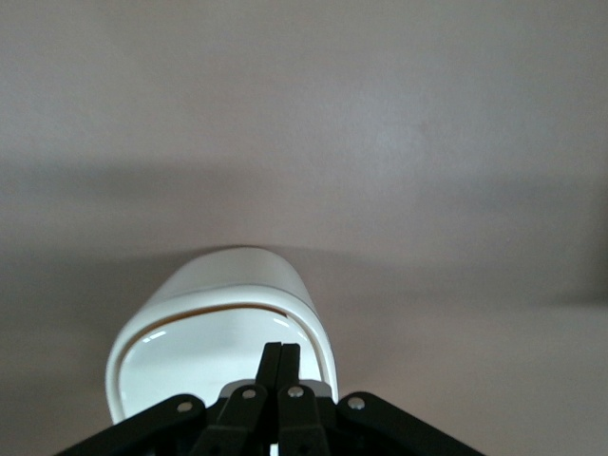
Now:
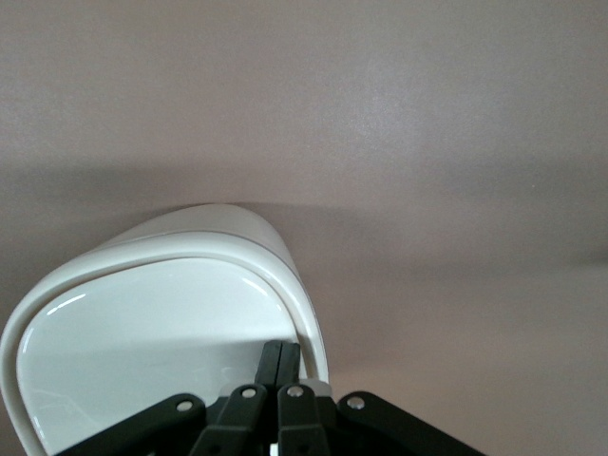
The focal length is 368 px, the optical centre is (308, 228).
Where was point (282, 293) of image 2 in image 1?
[308, 330]
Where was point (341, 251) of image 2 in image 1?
[346, 287]
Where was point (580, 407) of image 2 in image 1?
[545, 427]
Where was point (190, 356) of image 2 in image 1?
[241, 373]
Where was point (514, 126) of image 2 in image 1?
[491, 191]
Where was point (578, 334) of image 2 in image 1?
[543, 364]
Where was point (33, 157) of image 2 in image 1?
[104, 203]
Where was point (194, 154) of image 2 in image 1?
[231, 205]
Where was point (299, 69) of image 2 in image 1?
[319, 142]
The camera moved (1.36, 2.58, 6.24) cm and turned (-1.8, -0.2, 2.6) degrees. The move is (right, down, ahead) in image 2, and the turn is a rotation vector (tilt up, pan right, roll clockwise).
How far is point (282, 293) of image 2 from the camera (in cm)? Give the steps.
Same point in image 1: (308, 330)
Lens distortion: small
Without the rotation = (308, 330) rotated by (1.8, 0.2, -2.6) degrees = (314, 318)
Shift in x = 314 - 282 = 32 px
Pixels from centre = 314 - 308 = 6 px
Depth = (focal length * move right - pixels from centre * move ahead) / shift = (368 * 1.36 - 6 * 6.24) / 32 = (500.48 - 37.44) / 32 = 463.04 / 32 = 14.5 cm
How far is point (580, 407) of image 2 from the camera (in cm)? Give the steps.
Same point in image 1: (545, 427)
Lens distortion: small
Without the rotation = (545, 427) rotated by (1.8, 0.2, -2.6) degrees = (551, 402)
Shift in x = 551 - 580 = -29 px
Pixels from centre = 551 - 308 = 243 px
Depth = (focal length * move right - pixels from centre * move ahead) / shift = (368 * 1.36 - 243 * 6.24) / (-29) = (500.48 - 1516.32) / (-29) = -1015.84 / (-29) = 35.0 cm
